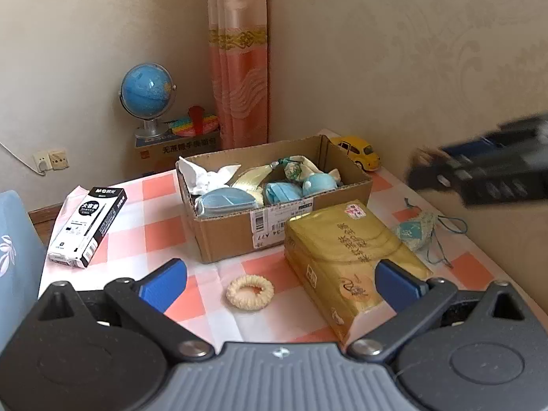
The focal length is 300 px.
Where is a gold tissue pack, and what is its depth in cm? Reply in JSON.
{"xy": [335, 246], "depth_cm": 27.3}
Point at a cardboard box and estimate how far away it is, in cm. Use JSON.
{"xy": [230, 236], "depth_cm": 31.4}
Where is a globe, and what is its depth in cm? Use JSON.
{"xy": [146, 93], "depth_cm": 92.9}
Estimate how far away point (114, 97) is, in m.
1.050
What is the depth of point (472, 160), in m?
0.150
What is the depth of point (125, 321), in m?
0.074
